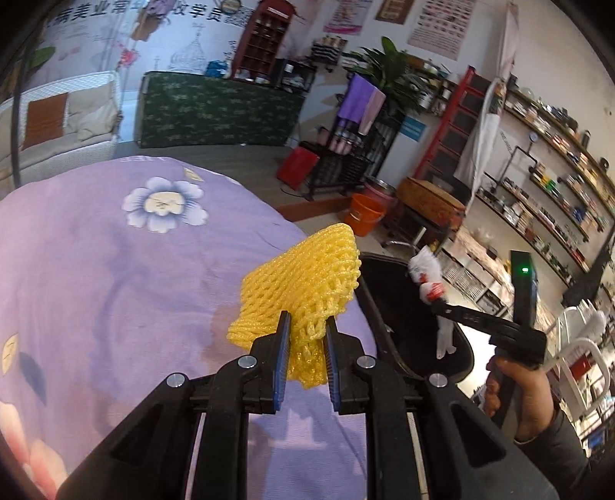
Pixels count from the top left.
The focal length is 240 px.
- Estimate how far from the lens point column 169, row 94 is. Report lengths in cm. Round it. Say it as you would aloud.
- one hundred forty centimetres
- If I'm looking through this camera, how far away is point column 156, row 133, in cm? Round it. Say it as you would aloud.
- one hundred fifty-six centimetres
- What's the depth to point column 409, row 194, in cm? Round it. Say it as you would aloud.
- one hundred fifty-six centimetres
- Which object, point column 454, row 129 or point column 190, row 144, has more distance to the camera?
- point column 190, row 144
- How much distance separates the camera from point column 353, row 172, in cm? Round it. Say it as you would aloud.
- two hundred centimetres
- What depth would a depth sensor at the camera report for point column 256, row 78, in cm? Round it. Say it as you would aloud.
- two hundred twelve centimetres
